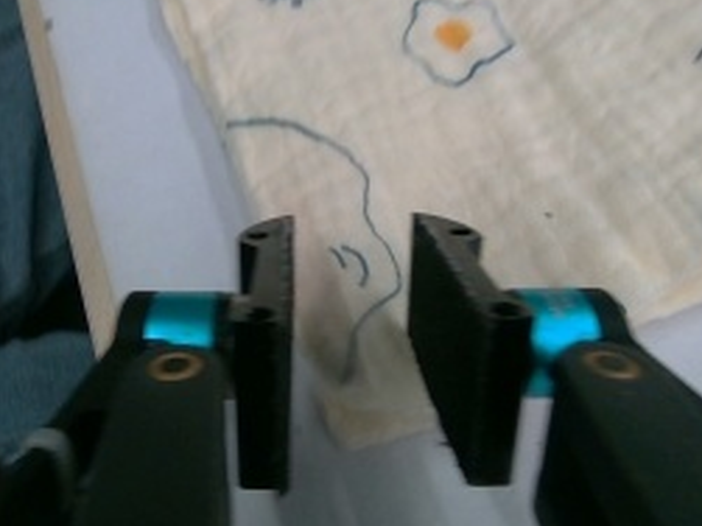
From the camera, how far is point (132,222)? 0.142 meters.
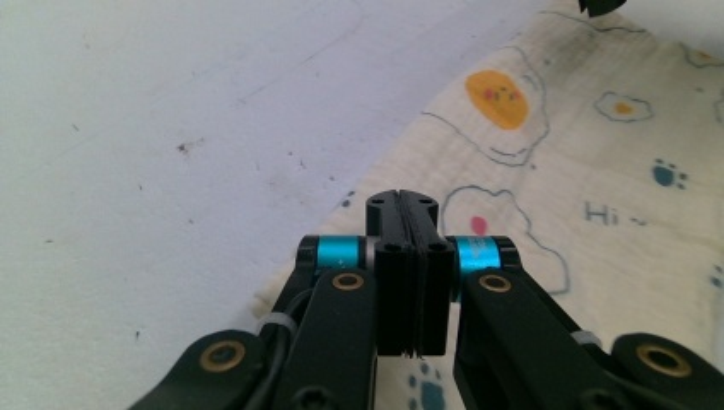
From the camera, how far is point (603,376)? 0.050 meters.
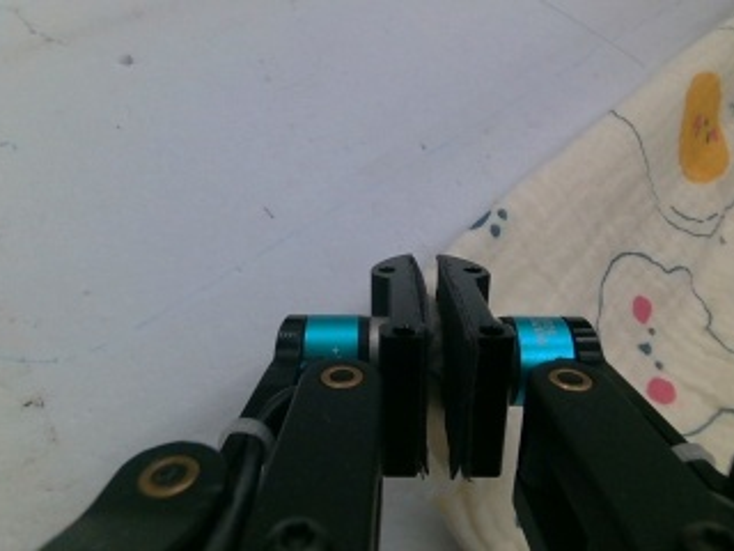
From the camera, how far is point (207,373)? 0.137 meters.
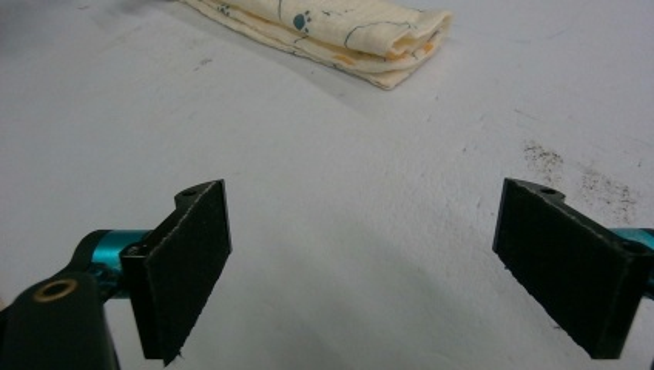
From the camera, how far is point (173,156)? 0.186 meters.
